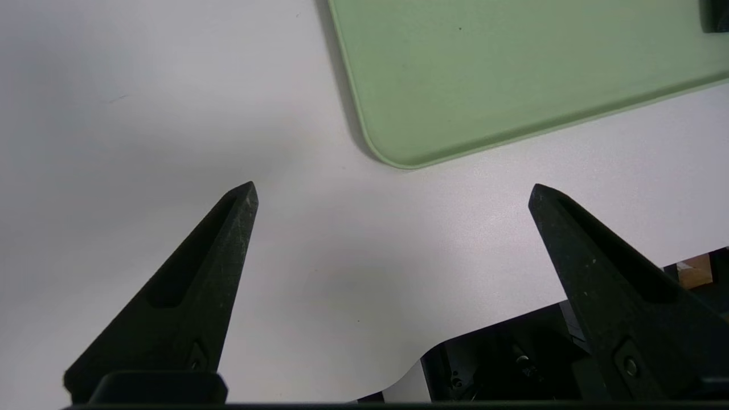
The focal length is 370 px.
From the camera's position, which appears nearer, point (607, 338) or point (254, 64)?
point (607, 338)

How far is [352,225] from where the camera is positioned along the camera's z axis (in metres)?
0.271

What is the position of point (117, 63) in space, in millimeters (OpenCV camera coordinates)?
(-158, -93, 234)

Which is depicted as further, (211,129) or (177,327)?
(211,129)

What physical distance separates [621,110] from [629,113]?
15 mm

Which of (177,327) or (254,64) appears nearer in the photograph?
(177,327)

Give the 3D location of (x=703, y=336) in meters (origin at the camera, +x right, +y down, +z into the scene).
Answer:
(0.063, 0.024, 0.068)

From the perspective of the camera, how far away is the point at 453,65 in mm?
264

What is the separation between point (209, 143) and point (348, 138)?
95mm

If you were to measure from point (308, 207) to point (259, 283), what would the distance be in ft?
0.216

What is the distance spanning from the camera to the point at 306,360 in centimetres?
27.9

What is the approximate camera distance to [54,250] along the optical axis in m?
0.243

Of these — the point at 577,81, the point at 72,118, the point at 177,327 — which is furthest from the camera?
the point at 577,81

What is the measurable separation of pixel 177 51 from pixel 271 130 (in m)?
0.077

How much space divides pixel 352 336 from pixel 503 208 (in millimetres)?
154

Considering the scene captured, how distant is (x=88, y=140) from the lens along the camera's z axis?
0.237 metres

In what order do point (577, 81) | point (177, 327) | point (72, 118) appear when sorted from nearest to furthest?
point (177, 327), point (72, 118), point (577, 81)

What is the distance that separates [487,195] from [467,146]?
0.138ft

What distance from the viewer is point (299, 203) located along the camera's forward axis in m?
0.263

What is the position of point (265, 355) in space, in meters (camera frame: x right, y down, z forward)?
(-0.074, 0.111, 0.274)

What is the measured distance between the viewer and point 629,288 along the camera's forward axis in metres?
0.079

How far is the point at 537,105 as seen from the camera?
0.908 ft

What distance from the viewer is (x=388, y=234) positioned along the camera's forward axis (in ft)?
0.904
